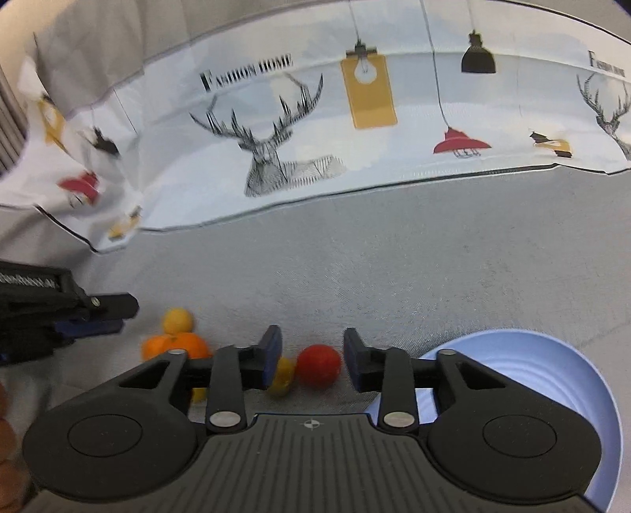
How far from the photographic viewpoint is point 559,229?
214 millimetres

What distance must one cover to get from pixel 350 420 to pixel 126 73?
499 millimetres

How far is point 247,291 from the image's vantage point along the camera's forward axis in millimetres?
259

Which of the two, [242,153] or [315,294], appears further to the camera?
[242,153]

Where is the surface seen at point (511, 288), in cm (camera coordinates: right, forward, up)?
(16.2, 19.9, -2.0)

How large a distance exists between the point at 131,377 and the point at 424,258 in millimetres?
227

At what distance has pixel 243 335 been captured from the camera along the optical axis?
234 millimetres

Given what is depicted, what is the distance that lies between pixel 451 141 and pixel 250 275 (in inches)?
11.41

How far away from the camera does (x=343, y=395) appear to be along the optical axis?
0.190 metres

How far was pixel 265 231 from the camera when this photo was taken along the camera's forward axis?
0.981 feet

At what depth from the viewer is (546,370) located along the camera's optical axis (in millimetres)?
144

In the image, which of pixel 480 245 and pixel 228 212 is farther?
pixel 228 212

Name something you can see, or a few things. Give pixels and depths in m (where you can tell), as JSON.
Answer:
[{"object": "oranges", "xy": [178, 346]}, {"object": "small yellow fruit", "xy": [281, 379]}, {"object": "light blue bowl", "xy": [552, 375], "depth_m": 0.141}, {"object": "red fruit", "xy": [318, 367], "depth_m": 0.189}]

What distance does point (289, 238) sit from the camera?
0.932ft

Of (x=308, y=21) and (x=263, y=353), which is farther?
(x=308, y=21)

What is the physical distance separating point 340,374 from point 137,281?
24.3 centimetres

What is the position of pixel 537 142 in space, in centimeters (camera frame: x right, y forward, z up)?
(30.7, 28.7, 16.5)

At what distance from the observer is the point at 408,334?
0.671 ft
